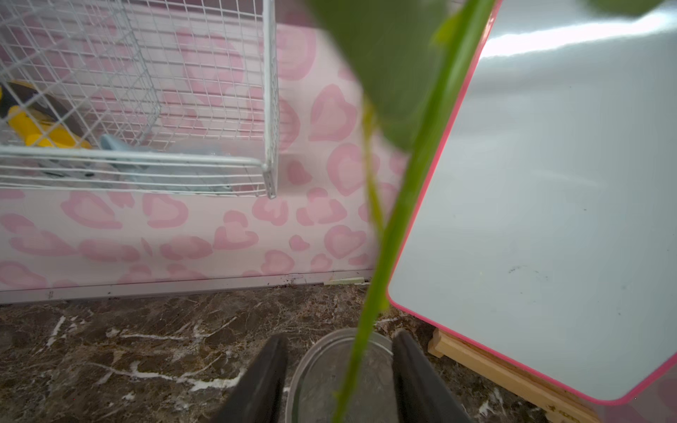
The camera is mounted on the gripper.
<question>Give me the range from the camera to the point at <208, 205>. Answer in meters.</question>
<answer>Approx. 0.34 meters.</answer>
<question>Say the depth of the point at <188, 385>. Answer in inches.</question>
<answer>Approx. 11 inches.</answer>
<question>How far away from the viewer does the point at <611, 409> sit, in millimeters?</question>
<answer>Approx. 311 millimeters.</answer>
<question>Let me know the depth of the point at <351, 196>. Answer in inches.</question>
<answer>Approx. 14 inches.</answer>
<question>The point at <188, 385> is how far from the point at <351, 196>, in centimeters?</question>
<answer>Approx. 31 centimeters.</answer>
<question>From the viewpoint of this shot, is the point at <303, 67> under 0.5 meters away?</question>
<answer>Yes.</answer>
